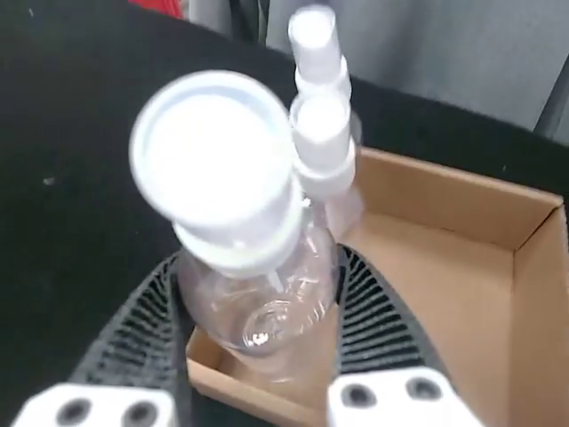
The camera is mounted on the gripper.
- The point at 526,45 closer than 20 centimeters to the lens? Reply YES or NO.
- NO
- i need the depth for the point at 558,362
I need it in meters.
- About 0.174 meters.
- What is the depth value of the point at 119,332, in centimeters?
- About 9.0 centimeters.
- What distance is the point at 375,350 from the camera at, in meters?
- It's roughly 0.091 meters from the lens.
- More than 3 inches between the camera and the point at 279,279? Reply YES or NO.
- YES
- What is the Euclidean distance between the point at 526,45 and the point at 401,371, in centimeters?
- It comes to 52.5 centimeters.
